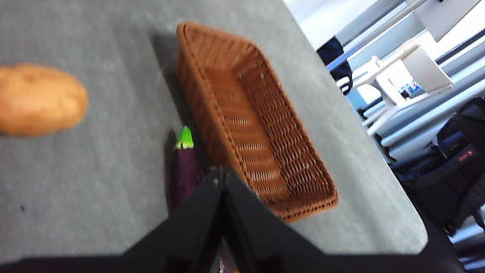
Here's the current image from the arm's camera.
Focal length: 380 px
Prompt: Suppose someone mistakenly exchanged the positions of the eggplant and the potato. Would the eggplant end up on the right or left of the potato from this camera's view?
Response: left

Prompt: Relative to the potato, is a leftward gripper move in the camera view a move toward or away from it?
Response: toward

